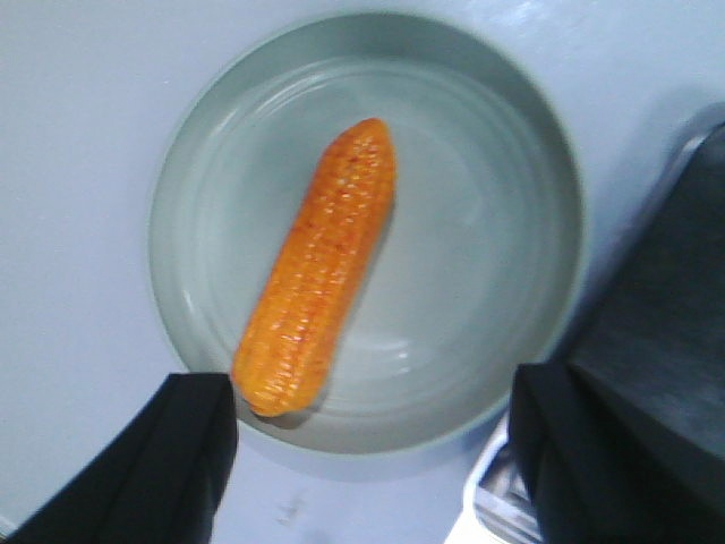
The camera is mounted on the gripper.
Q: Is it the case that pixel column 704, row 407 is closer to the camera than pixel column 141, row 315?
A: Yes.
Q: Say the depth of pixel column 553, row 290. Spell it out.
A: Twenty-three centimetres.
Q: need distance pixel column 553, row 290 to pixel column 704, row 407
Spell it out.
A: Seven centimetres.
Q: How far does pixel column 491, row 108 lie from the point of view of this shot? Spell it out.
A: Twenty-five centimetres.
